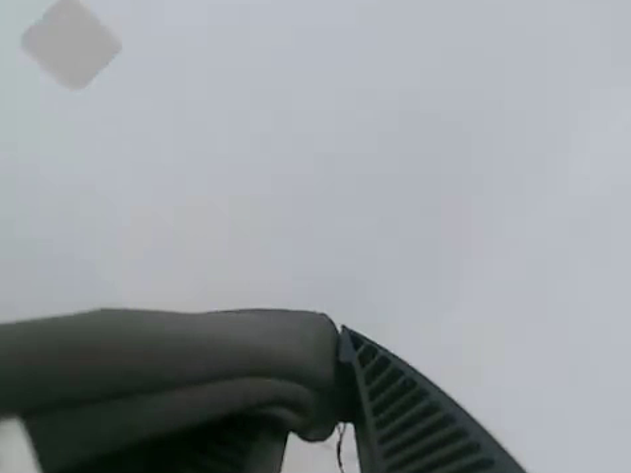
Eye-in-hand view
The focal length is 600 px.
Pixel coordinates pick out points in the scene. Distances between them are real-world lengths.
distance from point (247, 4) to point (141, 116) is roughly 10.0 cm
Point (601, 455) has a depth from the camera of 40.4 cm.
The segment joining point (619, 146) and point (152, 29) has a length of 31.6 cm.
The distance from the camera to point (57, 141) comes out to 40.9 cm.
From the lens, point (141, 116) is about 40.4 cm away.
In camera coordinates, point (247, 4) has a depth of 39.3 cm.
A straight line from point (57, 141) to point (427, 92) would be 24.4 cm long.
